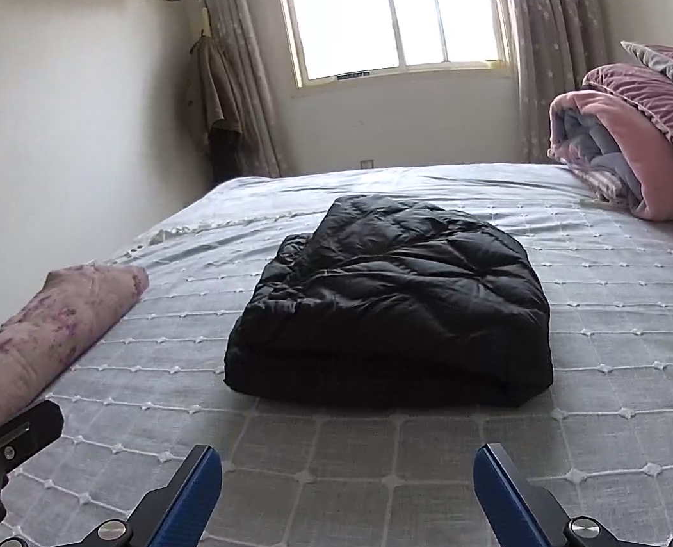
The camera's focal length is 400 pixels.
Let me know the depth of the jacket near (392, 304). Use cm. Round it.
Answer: 34 centimeters
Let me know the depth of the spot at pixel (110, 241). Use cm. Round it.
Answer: 157 centimeters
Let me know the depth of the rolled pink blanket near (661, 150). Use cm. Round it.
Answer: 69 centimeters
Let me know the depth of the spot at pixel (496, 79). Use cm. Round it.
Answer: 211 centimeters
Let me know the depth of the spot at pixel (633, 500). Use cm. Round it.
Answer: 20 centimeters
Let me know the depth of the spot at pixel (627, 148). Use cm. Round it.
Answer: 76 centimeters
